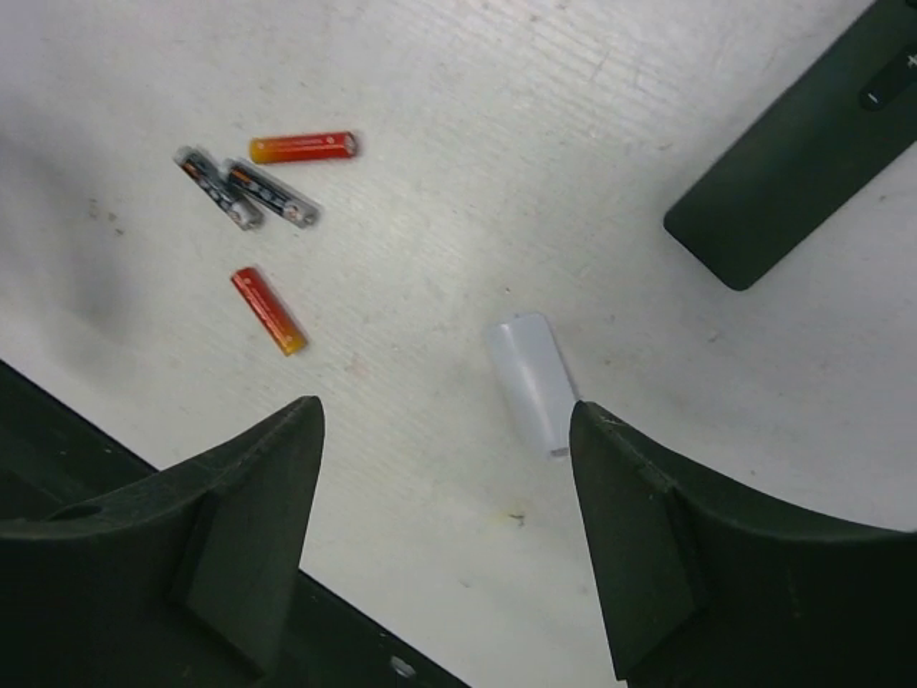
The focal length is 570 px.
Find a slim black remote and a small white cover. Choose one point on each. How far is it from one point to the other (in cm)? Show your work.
Slim black remote: at (803, 158), depth ≈ 17.5 cm
Small white cover: at (527, 380), depth ≈ 23.5 cm
Offset across the image ≈ 10.8 cm
Depth offset = 23.5 - 17.5 = 6.0 cm
Distance = sqrt(offset across the image^2 + depth offset^2) = sqrt(10.8^2 + 6.0^2) = 12.4 cm
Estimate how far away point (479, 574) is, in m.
0.27
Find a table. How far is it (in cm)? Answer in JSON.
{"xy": [444, 416], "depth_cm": 25.1}
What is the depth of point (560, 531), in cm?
25.3
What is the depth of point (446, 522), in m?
0.27
